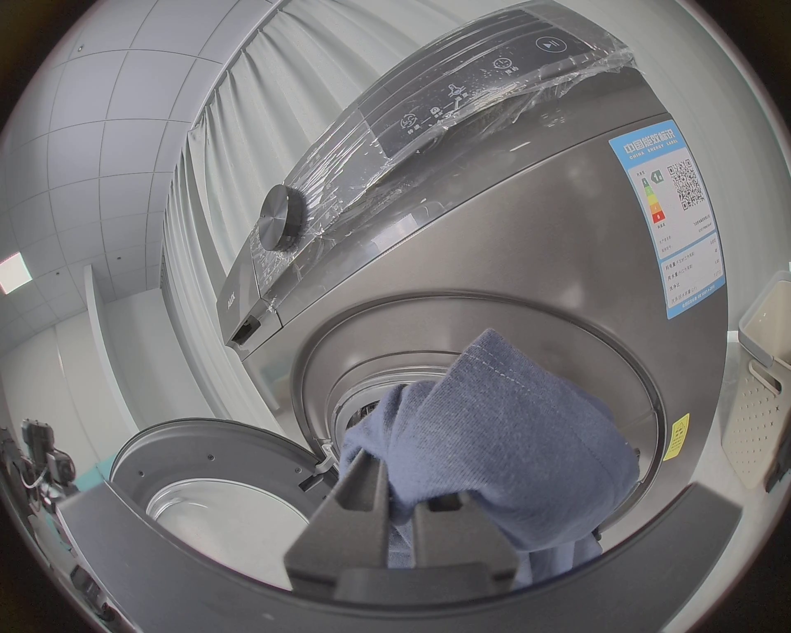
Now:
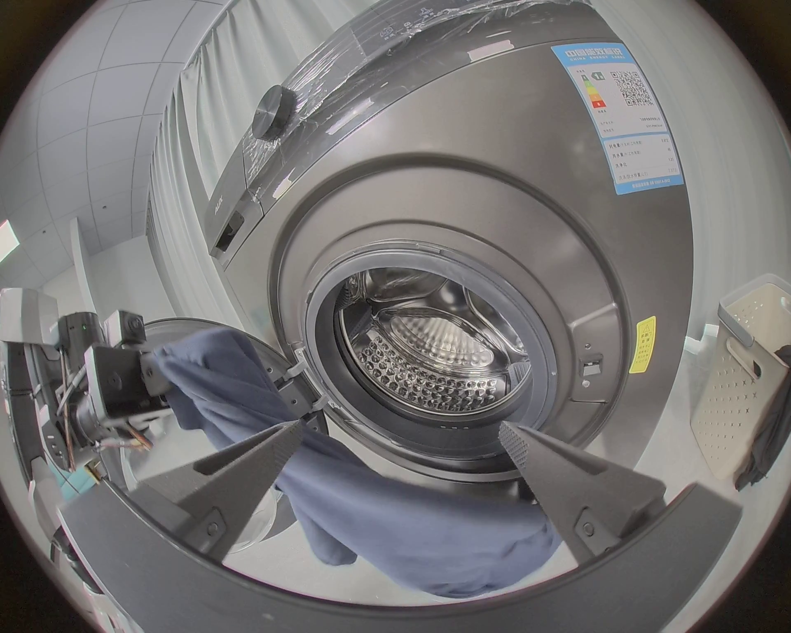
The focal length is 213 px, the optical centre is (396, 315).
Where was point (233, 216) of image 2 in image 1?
[248, 318]
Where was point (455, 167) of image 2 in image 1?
[498, 301]
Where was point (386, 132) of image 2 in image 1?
[417, 260]
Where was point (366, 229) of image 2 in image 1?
[398, 354]
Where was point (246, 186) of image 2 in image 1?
[260, 295]
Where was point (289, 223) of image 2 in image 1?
[311, 339]
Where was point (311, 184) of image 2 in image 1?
[333, 306]
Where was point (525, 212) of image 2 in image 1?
[572, 343]
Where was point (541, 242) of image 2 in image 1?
[586, 368]
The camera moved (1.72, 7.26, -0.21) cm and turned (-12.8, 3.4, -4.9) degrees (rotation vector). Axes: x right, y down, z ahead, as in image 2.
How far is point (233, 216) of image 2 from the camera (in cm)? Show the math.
In image 1: (248, 318)
Lens distortion: too large to triangulate
Depth by eye ≈ 23.6 cm
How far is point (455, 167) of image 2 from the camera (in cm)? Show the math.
In image 1: (498, 301)
Lens distortion: too large to triangulate
Depth by eye ≈ 12.9 cm
